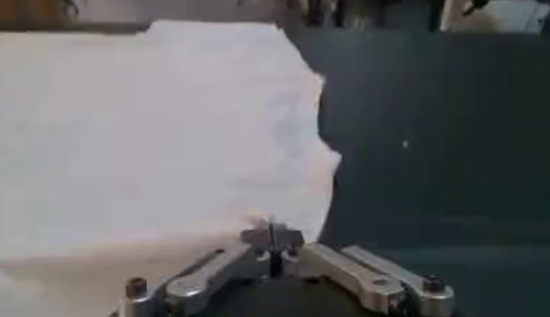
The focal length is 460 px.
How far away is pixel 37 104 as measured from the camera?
19.41 inches

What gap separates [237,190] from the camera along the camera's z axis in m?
0.38

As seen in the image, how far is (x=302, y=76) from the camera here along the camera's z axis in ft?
1.87

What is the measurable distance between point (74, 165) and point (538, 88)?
1.728 feet

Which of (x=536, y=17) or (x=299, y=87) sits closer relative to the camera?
(x=299, y=87)

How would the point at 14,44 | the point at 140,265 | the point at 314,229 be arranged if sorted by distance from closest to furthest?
the point at 140,265
the point at 314,229
the point at 14,44

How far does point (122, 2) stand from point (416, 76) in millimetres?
3552

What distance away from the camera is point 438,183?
0.40 m

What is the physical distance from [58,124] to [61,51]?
217mm

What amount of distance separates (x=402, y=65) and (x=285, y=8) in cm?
304.4

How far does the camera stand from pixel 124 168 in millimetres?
401

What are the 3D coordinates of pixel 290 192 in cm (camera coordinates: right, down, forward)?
(1.2, 2.8, 37.9)

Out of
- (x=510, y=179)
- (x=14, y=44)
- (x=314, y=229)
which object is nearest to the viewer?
(x=314, y=229)

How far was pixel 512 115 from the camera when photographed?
499 mm

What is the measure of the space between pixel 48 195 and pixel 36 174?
36 mm

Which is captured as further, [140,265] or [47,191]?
[47,191]

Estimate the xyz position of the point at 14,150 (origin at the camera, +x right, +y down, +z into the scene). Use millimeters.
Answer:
(-248, -8, 418)

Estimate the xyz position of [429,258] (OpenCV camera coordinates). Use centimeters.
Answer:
(10.8, 7.0, 33.0)

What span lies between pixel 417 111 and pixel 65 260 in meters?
0.38

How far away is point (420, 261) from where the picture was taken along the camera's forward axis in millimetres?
327

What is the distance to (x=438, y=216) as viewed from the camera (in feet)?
1.20

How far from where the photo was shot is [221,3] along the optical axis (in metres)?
3.60
